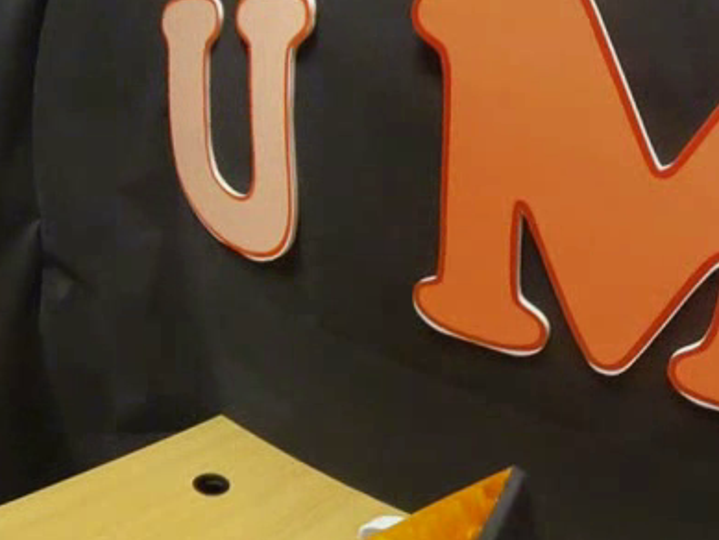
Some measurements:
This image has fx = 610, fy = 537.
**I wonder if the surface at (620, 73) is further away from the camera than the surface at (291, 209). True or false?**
false

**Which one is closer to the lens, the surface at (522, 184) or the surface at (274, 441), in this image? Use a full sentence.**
Comparing how far the surface at (522, 184) and the surface at (274, 441) are from the camera, the nearer is the surface at (522, 184).

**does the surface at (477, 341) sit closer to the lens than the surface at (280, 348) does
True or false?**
true

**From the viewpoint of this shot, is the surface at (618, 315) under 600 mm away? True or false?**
true

